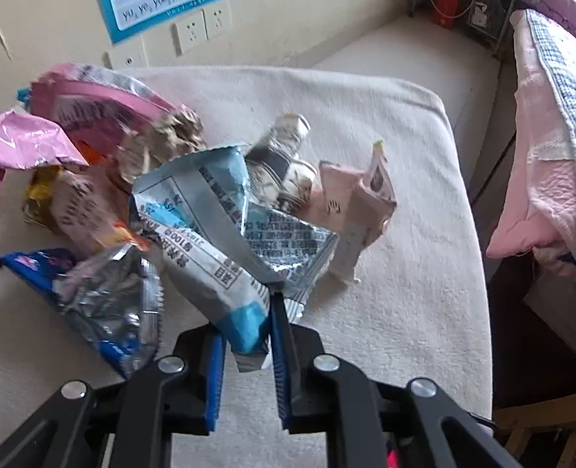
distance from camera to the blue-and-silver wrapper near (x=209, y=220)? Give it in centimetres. 10.1 cm
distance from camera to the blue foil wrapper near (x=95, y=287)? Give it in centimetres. 14.9 cm
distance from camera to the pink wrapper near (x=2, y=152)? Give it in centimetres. 11.2 cm
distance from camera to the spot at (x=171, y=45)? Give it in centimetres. 59.3 cm
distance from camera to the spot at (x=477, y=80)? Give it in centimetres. 124.5 cm
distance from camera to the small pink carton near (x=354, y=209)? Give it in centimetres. 16.4 cm
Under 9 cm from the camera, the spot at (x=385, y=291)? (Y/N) N
